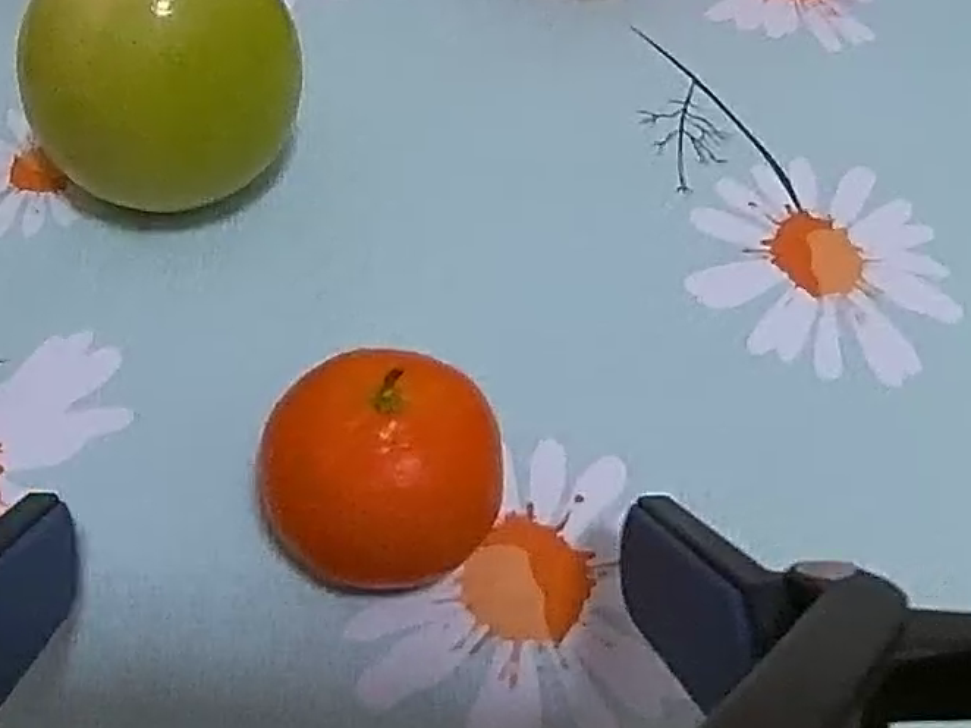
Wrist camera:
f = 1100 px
For this image, determine the depth of the small orange near (379, 454). (Unit: centimeters) Number only. 15.1
What would you say the width of the small orange near (379, 454) is, in centimeters? Number only. 3.6
